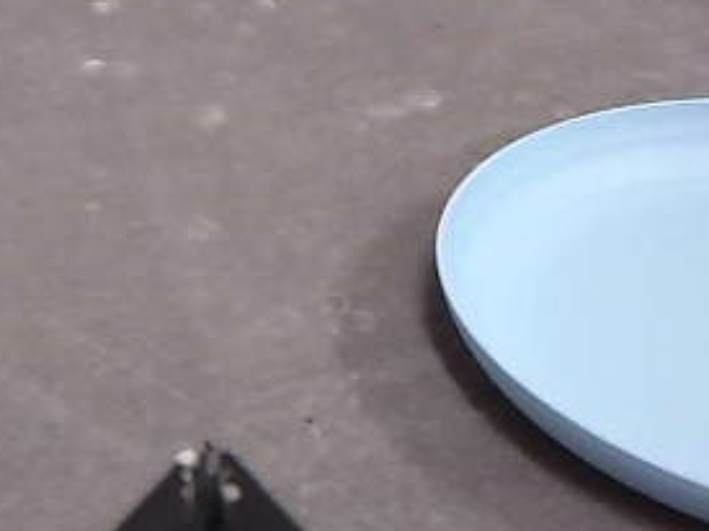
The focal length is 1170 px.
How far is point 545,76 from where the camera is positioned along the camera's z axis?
1.629 ft

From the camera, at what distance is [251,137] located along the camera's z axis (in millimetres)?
451

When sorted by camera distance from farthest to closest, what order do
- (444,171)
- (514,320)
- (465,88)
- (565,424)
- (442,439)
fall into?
(465,88)
(444,171)
(514,320)
(442,439)
(565,424)

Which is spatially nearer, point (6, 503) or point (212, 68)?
point (6, 503)

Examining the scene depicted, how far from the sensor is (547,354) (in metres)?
0.334

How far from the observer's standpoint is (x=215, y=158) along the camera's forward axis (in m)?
0.437

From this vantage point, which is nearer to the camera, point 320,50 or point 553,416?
point 553,416

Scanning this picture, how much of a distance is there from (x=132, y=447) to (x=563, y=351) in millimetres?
122

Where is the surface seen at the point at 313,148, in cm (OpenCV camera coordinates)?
(-1.6, -4.5, 44.5)

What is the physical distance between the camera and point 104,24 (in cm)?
54.8

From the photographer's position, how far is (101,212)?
404 mm

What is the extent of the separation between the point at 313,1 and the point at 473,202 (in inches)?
9.29

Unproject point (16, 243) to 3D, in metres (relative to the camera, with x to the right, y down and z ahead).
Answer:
(-0.114, -0.007, 0.387)

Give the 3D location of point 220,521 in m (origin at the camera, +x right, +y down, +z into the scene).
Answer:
(-0.013, 0.024, 0.111)

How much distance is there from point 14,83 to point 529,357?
0.896 feet

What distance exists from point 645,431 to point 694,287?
69 millimetres

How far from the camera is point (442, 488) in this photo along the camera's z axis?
0.971 ft

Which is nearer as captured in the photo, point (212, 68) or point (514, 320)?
point (514, 320)

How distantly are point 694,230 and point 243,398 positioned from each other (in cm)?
15.8

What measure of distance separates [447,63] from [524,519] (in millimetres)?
264

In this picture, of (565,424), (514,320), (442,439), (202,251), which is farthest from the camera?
(202,251)

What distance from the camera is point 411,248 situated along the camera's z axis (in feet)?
1.269

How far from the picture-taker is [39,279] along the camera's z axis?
0.370m
